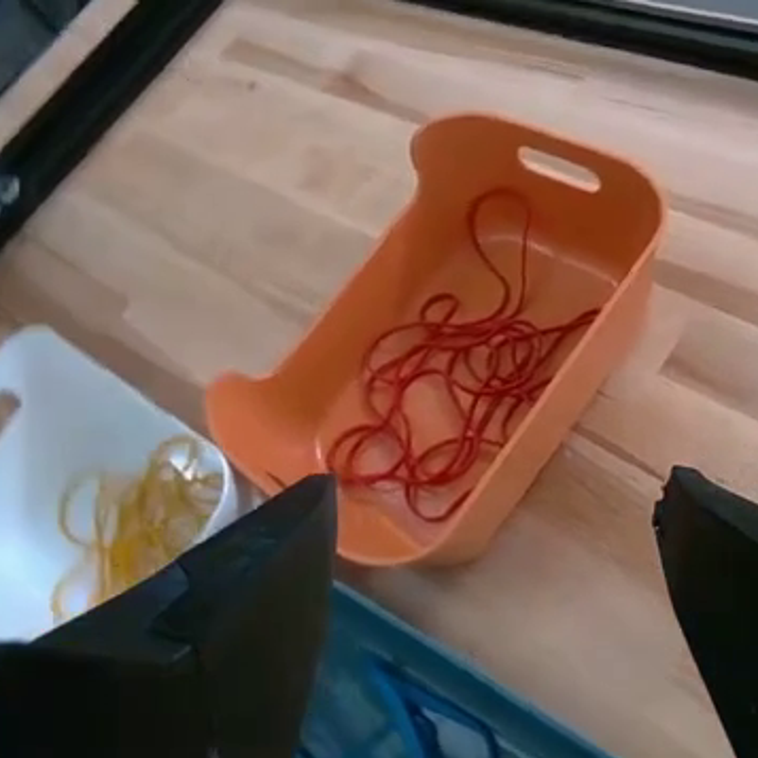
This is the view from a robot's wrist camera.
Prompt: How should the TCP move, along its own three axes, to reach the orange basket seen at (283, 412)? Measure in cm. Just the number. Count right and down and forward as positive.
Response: [-9.3, 8.5, 23.4]

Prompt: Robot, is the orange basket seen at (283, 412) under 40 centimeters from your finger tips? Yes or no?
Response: yes

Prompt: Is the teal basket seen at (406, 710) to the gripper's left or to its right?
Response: left

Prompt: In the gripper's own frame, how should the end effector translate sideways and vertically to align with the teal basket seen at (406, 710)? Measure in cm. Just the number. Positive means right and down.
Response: [-2.7, 18.9]

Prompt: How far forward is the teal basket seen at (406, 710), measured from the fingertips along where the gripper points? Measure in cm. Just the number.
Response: 14.0

